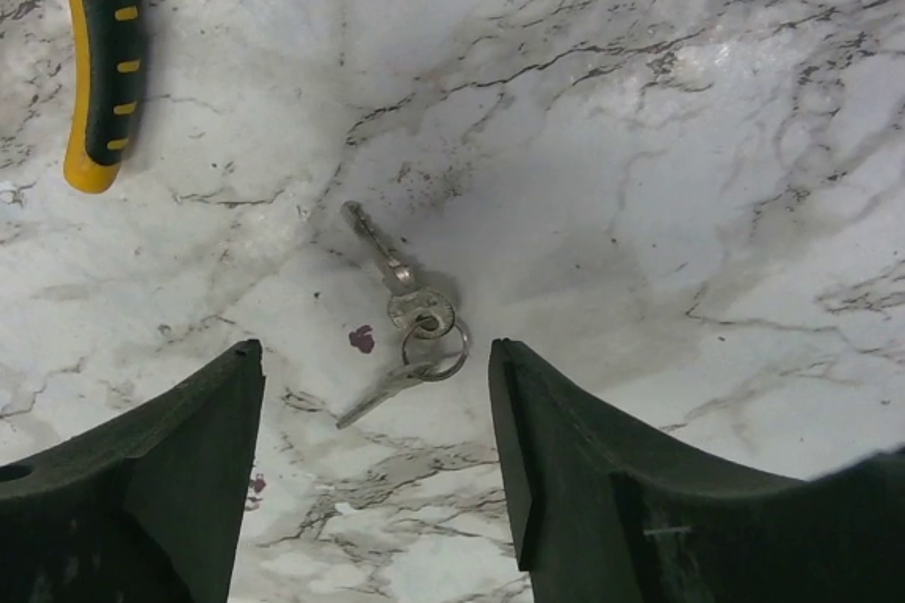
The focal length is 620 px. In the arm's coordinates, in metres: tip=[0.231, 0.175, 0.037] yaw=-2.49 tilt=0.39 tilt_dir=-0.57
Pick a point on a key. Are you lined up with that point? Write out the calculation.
Key: pixel (405, 378)
Where the gripper would land: (396, 302)
Error right in the image ~ 0.001 m
Error up in the image ~ -0.026 m
Image right, in the arm's axes = (cos(yaw), sin(yaw)) = (cos(-2.49), sin(-2.49)) = (-0.795, -0.606)
Image up, in the arm's axes = (-sin(yaw), cos(yaw)) = (0.606, -0.795)
Move = error right * image right + error up * image up = 0.001 * (-0.795, -0.606) + (-0.026) * (0.606, -0.795) = (-0.017, 0.020) m
New position = tip + move = (0.231, 0.175) + (-0.017, 0.020) = (0.214, 0.195) m
Distance to move = sqrt((-0.017)**2 + 0.020**2) = 0.026 m
Lined up (within 0.02 m)? 0.026 >= 0.02, so no
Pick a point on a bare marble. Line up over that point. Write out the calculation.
Bare marble: pixel (615, 106)
Where the gripper would land: (396, 302)
Error right in the image ~ 0.050 m
Error up in the image ~ 0.055 m
Image right, in the arm's axes = (cos(yaw), sin(yaw)) = (cos(-2.49), sin(-2.49)) = (-0.795, -0.606)
Image up, in the arm's axes = (-sin(yaw), cos(yaw)) = (0.606, -0.795)
Move = error right * image right + error up * image up = 0.050 * (-0.795, -0.606) + 0.055 * (0.606, -0.795) = (-0.006, -0.074) m
New position = tip + move = (0.231, 0.175) + (-0.006, -0.074) = (0.225, 0.101) m
Distance to move = sqrt((-0.006)**2 + (-0.074)**2) = 0.074 m
Lined up already (within 0.02 m)? 0.074 >= 0.02, so no
